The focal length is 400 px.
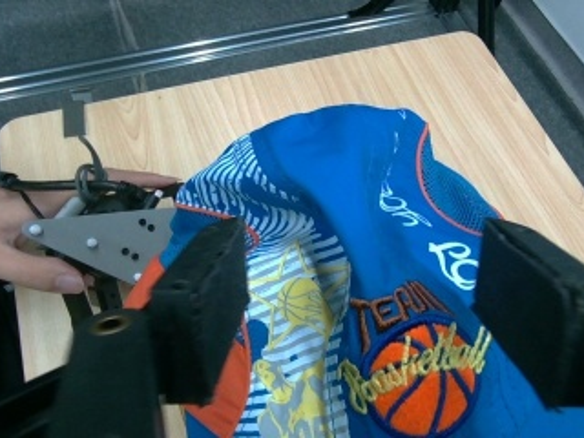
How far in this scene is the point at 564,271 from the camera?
64 millimetres

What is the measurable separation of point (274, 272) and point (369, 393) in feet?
0.15

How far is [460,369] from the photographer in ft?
0.34

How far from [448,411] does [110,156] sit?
413 millimetres

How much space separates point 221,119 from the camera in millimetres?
453

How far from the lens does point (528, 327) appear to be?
70mm

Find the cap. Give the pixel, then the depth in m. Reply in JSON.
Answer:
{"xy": [334, 238], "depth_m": 0.114}

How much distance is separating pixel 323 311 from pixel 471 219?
0.265 ft

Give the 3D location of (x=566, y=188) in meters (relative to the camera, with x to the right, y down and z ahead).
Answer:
(0.328, -0.036, 0.444)

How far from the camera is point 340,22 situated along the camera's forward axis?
4.549 feet

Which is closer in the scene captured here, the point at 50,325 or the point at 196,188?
the point at 196,188

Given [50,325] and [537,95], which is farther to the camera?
[537,95]

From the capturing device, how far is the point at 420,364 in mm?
100

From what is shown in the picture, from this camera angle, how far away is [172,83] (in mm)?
1258

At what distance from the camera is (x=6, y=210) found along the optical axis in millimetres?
289

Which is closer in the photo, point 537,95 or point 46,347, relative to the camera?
point 46,347

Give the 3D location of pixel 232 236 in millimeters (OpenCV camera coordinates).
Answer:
(-13, 4, 91)

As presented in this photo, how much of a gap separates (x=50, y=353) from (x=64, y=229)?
16.8cm
